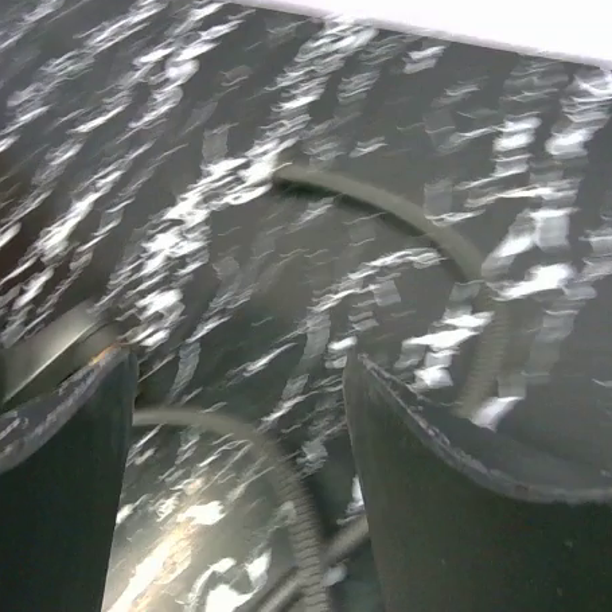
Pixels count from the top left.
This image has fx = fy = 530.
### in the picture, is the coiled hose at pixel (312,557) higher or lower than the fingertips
The coiled hose at pixel (312,557) is lower in the picture.

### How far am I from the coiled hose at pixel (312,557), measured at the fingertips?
About 18.8 cm straight-line.

